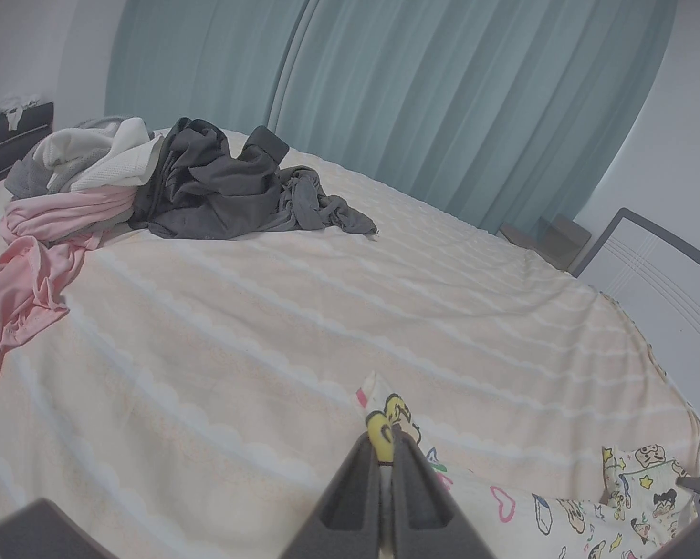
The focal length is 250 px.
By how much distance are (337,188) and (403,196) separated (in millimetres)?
323

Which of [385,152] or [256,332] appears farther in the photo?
[385,152]

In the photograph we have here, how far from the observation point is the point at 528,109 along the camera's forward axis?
2.869 ft

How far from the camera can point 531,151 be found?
3.292ft

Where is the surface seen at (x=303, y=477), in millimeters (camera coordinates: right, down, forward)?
(-36, 135, 140)

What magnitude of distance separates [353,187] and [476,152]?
0.736m

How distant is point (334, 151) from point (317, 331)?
1185 millimetres

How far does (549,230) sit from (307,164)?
1274 mm

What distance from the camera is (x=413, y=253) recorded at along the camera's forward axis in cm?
50.6

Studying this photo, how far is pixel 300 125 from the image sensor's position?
46.17 inches

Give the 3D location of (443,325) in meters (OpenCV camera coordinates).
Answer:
(0.130, 0.063, 0.325)

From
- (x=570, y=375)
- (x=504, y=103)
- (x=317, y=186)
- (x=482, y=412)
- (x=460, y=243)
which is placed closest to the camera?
(x=482, y=412)

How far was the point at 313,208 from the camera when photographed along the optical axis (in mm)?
414

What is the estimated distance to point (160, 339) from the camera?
0.632ft

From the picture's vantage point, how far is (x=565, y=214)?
1.099m

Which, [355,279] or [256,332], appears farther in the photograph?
[355,279]

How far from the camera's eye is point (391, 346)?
0.268 metres

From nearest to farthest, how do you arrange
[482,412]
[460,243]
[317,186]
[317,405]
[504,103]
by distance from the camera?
1. [317,405]
2. [482,412]
3. [317,186]
4. [460,243]
5. [504,103]

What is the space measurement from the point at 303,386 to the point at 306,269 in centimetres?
17.9

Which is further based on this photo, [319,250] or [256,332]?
[319,250]

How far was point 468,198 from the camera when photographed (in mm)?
1193

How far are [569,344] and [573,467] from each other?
276 mm

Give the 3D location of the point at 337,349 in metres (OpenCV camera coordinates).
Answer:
(-0.013, 0.071, 0.245)
